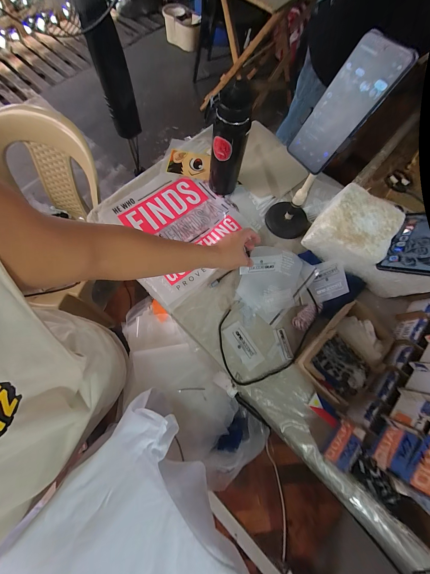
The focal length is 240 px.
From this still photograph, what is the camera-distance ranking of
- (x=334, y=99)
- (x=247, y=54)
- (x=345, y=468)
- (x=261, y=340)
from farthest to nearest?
(x=247, y=54)
(x=261, y=340)
(x=345, y=468)
(x=334, y=99)

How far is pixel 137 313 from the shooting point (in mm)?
815

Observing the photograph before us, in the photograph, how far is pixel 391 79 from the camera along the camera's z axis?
292 mm

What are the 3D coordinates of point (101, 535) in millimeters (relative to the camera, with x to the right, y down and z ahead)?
(-148, 312, 327)

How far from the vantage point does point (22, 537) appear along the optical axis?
1.104 ft

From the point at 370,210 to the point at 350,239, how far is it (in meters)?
0.091

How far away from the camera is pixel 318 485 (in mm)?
1153

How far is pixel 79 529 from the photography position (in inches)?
13.03

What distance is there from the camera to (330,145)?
0.359 metres

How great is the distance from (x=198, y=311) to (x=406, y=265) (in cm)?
41.7

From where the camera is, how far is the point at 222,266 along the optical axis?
1.529 ft

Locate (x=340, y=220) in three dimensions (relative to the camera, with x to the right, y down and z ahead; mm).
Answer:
(259, -146, 510)

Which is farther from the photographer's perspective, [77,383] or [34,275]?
[77,383]

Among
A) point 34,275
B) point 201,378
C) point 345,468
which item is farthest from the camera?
point 201,378

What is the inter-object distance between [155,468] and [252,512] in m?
1.059

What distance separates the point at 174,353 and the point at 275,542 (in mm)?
1035

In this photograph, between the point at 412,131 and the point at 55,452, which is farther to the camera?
the point at 412,131

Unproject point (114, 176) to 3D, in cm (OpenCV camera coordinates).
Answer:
(-74.1, -82.1, 158.9)

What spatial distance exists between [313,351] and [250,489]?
1036mm

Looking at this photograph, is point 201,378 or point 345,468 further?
point 201,378

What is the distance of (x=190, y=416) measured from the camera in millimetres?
788

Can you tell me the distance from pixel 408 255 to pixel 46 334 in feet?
2.016

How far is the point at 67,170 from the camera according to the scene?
0.740 m
